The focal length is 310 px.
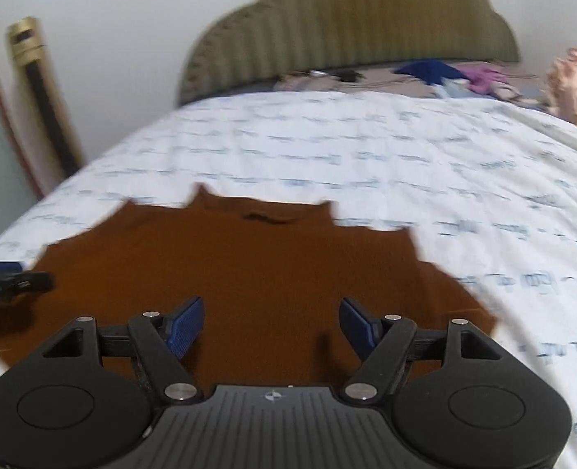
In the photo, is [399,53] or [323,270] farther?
[399,53]

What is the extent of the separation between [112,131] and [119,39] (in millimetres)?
383

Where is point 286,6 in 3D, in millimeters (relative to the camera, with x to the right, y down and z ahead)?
(3, -879, 954)

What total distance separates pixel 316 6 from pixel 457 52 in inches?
33.96

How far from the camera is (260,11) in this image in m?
0.940

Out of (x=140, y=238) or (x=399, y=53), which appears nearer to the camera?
(x=140, y=238)

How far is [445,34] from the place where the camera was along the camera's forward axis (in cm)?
119.2

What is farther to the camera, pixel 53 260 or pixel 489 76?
pixel 489 76

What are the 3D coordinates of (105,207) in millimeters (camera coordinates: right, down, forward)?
(-255, -37, 374)

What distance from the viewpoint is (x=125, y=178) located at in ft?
1.411

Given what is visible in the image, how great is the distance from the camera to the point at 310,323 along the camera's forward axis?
0.213 m

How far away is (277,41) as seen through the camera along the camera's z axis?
102.9 centimetres

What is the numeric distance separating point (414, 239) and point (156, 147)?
1.499 ft

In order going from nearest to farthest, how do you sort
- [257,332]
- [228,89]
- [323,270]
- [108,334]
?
[108,334], [257,332], [323,270], [228,89]

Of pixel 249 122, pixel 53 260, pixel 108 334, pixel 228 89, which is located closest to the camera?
pixel 108 334

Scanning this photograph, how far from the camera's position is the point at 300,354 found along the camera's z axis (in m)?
0.195

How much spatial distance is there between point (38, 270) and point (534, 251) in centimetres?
53.8

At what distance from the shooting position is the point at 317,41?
3.513ft

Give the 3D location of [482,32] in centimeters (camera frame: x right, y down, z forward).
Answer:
(115.4, -116.6, 123.6)

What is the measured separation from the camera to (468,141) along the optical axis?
0.384 m

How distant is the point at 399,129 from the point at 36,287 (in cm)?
52.0

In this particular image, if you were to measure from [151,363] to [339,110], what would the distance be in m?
0.532

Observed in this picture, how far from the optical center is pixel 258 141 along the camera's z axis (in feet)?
1.525
